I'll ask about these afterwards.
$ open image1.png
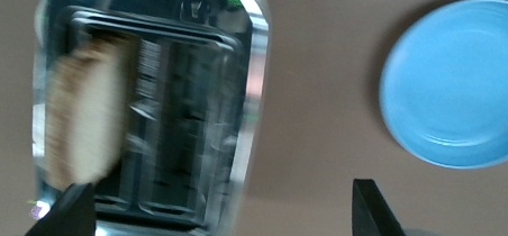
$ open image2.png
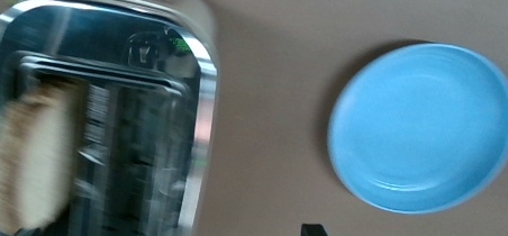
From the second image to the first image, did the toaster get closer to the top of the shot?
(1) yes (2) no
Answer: 1
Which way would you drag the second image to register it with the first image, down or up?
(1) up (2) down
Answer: 1
